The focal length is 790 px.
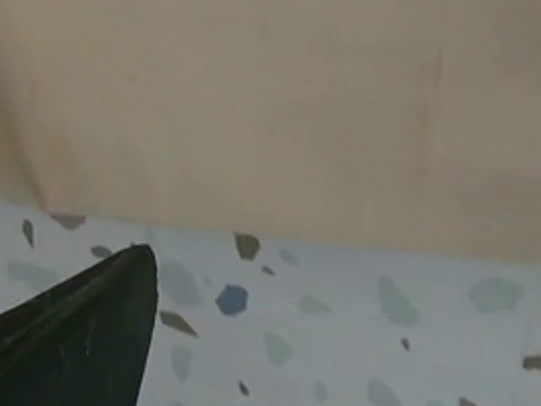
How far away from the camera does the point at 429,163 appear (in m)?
0.248

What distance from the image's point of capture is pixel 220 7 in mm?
253

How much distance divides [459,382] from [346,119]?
0.113m

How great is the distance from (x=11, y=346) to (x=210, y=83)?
17.8cm

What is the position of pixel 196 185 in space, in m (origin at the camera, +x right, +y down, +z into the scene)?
(-0.026, -0.006, 0.293)

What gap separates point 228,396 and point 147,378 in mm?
38

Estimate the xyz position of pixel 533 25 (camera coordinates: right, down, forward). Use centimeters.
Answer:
(7.3, -5.0, 21.1)

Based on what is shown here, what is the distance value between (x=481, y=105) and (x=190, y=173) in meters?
0.111

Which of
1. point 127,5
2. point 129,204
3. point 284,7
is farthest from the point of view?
point 129,204

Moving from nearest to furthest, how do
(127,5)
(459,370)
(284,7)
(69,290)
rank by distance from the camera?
(69,290), (284,7), (127,5), (459,370)

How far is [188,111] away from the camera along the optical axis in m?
0.277

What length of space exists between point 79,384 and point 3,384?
2.3 cm

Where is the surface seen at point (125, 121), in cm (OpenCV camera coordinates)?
(-5.1, -2.9, 29.2)

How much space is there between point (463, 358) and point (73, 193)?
0.163 metres

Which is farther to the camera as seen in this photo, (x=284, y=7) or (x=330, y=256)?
(x=330, y=256)

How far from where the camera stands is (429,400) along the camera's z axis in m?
0.301

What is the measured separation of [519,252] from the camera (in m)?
0.255

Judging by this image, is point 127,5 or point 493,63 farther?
point 127,5

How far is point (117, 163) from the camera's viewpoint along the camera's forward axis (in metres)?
0.304

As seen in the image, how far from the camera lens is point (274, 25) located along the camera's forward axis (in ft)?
0.809

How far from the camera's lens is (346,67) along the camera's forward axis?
0.242 m

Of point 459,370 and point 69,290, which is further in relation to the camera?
point 459,370

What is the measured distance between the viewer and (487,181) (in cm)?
24.4
